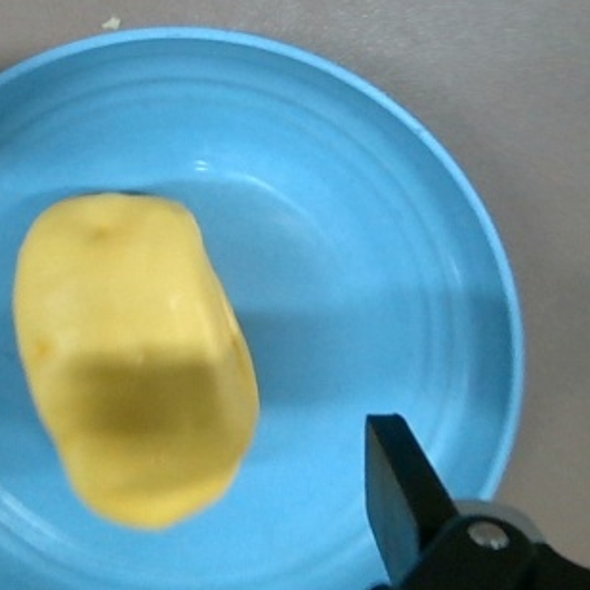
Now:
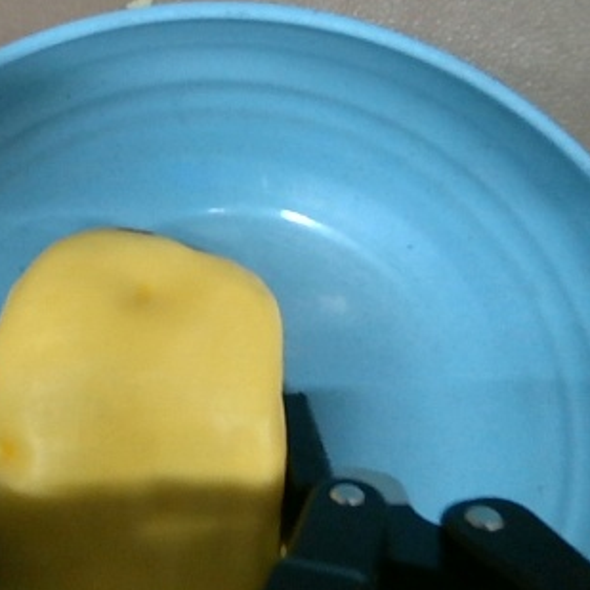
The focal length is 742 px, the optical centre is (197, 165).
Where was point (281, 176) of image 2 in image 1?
[217, 143]
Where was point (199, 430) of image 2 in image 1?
[161, 310]
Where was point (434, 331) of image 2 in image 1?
[330, 247]
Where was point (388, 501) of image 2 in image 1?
on the gripper
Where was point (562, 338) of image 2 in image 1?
[415, 247]
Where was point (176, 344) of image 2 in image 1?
[144, 257]
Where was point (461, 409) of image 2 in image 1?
[351, 301]
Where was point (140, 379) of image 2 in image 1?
[121, 279]
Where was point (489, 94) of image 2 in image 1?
[351, 81]
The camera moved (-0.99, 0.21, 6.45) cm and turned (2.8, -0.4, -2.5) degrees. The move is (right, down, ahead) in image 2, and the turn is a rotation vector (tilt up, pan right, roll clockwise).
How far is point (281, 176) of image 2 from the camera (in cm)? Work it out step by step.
Match in image 1: (217, 143)
Lens distortion: small
With the camera's turn undone = (217, 143) rotated by (-2.8, 0.4, 2.5) degrees = (222, 180)
Parallax in x = 222 − 281 = -59 px
Pixels from centre = 222 − 197 = 25 px
Depth = (focal length × move right − pixels from centre × move ahead) / parallax = (742 × (-0.99) − 25 × 6.45) / (-59) = (-734.58 − 161.25) / (-59) = -895.83 / (-59) = 15.2 cm
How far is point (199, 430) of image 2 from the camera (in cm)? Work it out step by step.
Match in image 1: (161, 310)
Lens distortion: small
With the camera's turn undone = (161, 310) rotated by (-2.8, 0.4, 2.5) degrees = (159, 346)
Parallax in y = 346 − 430 = -84 px
Pixels from centre = 346 − 165 = 181 px
Depth = (focal length × move down − pixels from centre × move ahead) / parallax = (742 × 0.21 − 181 × 6.45) / (-84) = (155.82 − 1167.45) / (-84) = -1011.63 / (-84) = 12.0 cm
